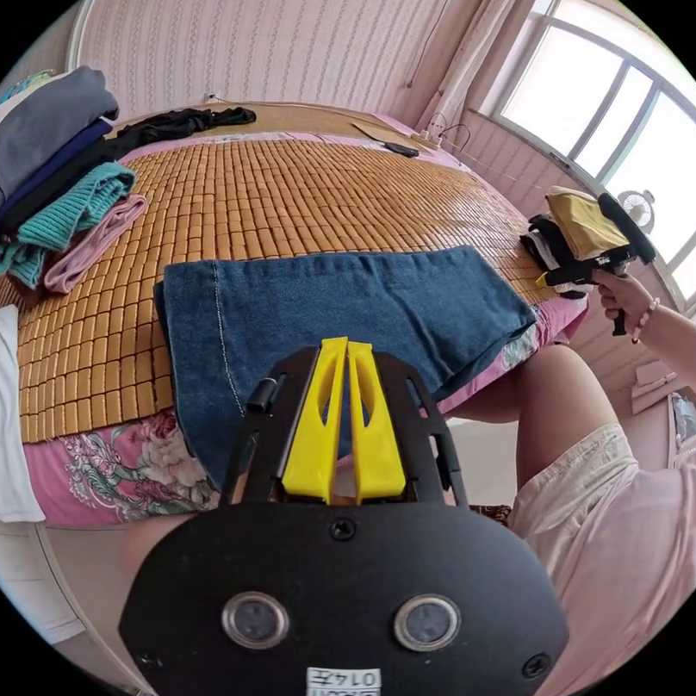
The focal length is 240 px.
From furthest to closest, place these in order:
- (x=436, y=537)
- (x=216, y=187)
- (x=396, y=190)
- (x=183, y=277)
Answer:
1. (x=396, y=190)
2. (x=216, y=187)
3. (x=183, y=277)
4. (x=436, y=537)

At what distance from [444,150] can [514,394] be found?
5.498ft

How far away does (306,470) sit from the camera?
66mm

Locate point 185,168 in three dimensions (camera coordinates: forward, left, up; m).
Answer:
(0.446, 0.433, 0.467)

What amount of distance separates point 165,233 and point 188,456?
372mm

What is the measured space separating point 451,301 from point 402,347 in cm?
14.2

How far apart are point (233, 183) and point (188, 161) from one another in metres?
0.233

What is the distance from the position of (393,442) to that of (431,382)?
230 mm

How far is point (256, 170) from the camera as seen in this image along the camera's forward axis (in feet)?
1.653

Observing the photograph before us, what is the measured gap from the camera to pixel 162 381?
22.8cm

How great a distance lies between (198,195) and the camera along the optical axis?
1.309 feet

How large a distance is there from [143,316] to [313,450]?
328mm

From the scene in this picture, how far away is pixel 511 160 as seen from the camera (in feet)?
3.942

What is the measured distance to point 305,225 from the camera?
425mm

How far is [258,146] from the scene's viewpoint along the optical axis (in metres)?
0.599

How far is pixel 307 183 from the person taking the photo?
516 mm

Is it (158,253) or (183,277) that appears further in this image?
(158,253)

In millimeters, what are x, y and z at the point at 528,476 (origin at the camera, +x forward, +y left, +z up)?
(303, -297, -217)

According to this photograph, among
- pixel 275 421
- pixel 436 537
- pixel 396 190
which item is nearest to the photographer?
pixel 436 537

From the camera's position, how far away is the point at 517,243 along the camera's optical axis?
685 mm

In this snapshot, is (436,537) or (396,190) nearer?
(436,537)

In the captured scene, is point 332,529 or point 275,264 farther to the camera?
point 275,264

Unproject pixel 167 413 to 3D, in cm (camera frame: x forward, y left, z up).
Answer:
(21.8, 19.7, -7.3)
